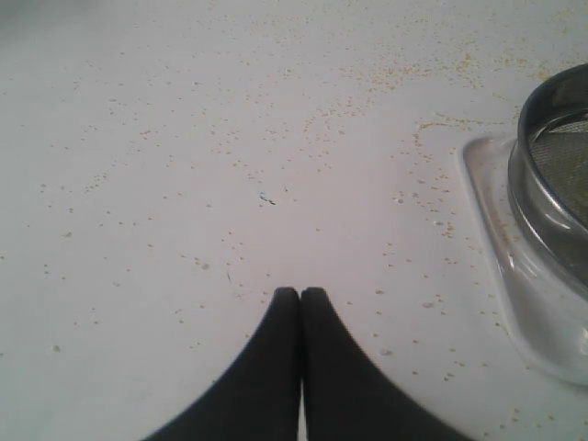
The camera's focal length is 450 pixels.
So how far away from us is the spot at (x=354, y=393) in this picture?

~2.8 inches

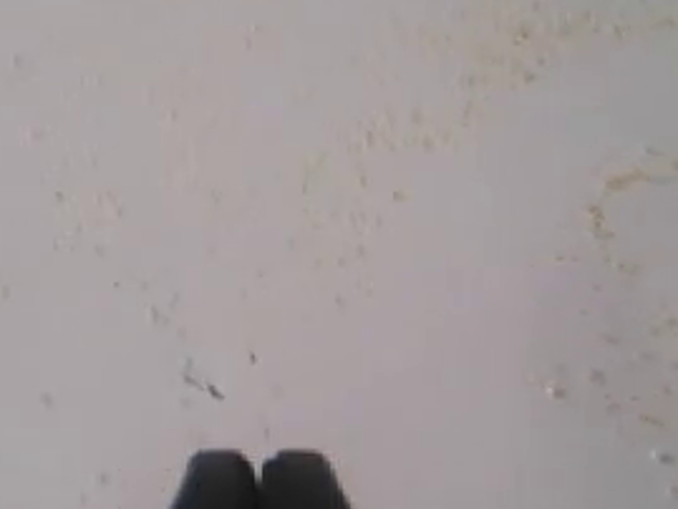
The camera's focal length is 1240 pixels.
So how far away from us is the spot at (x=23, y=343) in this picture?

~13.6 inches

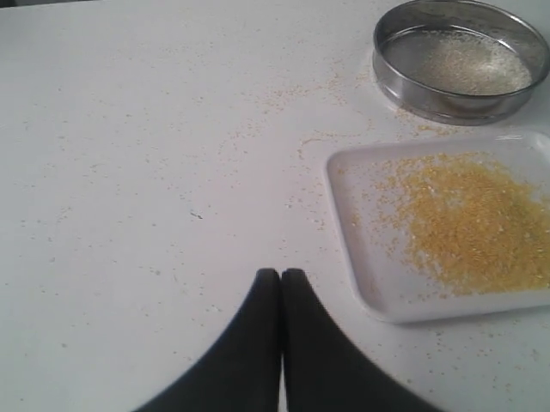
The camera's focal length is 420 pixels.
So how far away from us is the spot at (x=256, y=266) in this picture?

~15.3 inches

